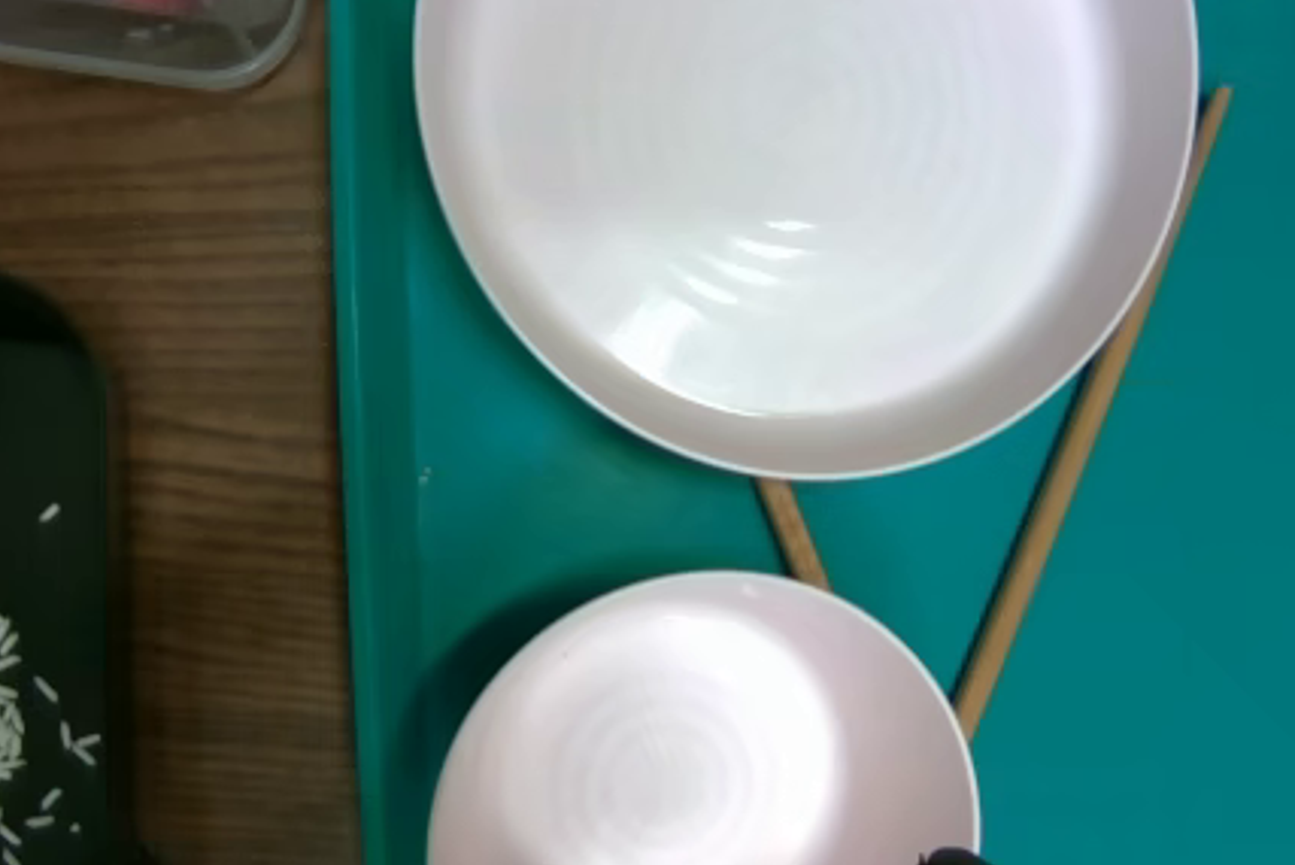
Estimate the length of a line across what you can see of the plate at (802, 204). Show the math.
Actual size ~ 17.5 cm
Edges: (453, 236), (1169, 236)
Apparent size = 1169 - 453 = 716 px
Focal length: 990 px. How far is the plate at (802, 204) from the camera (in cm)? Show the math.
Depth = focal length * actual size / apparent size = 990 * 17.5 / 716 = 24.2 cm
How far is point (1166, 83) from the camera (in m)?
0.238
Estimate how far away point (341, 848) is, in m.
0.249
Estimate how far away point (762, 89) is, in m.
0.241
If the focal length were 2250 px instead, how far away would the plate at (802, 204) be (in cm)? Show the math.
Depth = focal length * actual size / apparent size = 2250 * 17.5 / 716 = 55.0 cm
